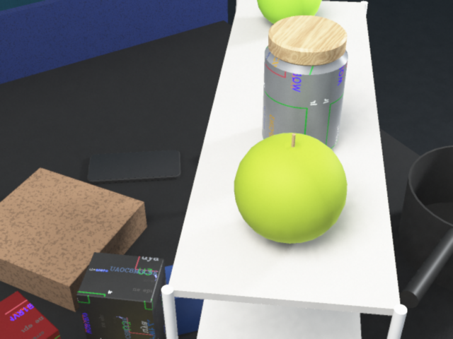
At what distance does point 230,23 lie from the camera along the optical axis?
3182mm

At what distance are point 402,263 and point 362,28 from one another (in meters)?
0.371

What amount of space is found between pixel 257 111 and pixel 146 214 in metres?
0.461

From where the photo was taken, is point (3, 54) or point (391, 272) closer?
point (391, 272)

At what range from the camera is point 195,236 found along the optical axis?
48.3 cm

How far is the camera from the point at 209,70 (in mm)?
1388

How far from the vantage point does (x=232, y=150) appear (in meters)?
0.567

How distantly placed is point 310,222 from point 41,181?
67.4cm

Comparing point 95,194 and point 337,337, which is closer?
point 337,337

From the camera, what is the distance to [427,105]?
2.586 m

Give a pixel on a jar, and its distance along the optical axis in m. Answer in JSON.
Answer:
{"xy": [304, 78], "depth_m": 0.502}

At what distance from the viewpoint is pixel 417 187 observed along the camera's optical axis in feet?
3.249

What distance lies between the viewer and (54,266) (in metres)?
0.870

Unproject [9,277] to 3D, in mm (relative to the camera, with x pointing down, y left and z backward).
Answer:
(153, 305, -903)

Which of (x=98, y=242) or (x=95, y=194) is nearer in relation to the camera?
(x=98, y=242)

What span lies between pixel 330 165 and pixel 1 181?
0.801 metres

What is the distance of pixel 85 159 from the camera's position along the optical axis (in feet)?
3.755

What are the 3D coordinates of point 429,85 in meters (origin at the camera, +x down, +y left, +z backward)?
(-0.353, -0.854, -2.705)
